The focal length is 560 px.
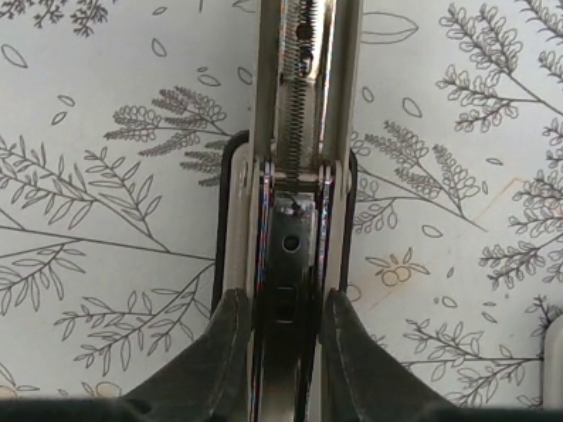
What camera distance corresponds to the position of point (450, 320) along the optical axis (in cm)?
17.1

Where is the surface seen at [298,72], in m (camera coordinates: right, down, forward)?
(0.004, -0.031, 0.128)

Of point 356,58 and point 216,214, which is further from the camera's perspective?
point 216,214

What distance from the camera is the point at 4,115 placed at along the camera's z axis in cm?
15.9

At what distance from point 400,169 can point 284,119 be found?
0.154 ft

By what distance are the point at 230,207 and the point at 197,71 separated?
3.9 centimetres

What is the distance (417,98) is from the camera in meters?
0.16

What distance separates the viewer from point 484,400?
177mm

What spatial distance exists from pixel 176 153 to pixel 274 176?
0.04 metres

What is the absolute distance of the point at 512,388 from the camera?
0.578ft

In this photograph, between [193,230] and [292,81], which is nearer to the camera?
[292,81]

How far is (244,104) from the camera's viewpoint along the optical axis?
158 millimetres

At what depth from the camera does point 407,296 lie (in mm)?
170

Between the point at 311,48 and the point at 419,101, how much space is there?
4.5cm

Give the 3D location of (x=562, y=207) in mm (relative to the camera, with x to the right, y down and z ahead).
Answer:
(84, -1, 164)

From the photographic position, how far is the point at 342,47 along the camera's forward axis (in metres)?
0.13

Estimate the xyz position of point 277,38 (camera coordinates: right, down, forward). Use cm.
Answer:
(-0.1, -3.9, 12.8)

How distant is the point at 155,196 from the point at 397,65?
0.257 feet

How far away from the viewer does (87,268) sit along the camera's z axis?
0.17 metres
